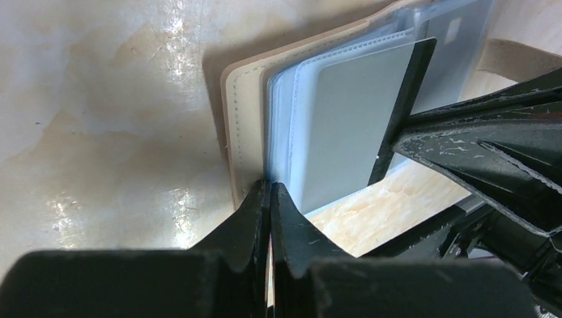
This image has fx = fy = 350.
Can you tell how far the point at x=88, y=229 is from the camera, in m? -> 0.112 meters.
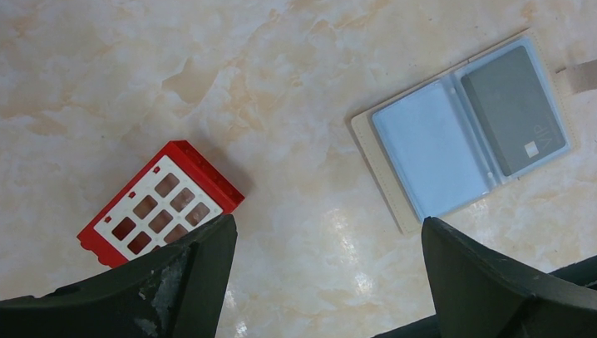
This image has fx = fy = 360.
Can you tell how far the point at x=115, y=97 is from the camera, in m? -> 0.279 meters.
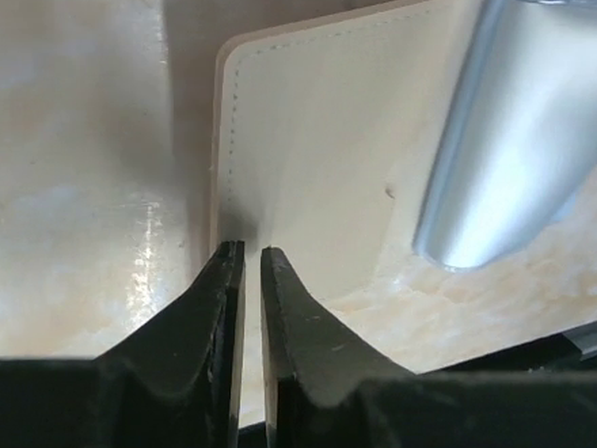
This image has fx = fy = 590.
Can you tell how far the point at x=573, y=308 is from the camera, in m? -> 0.333 meters.
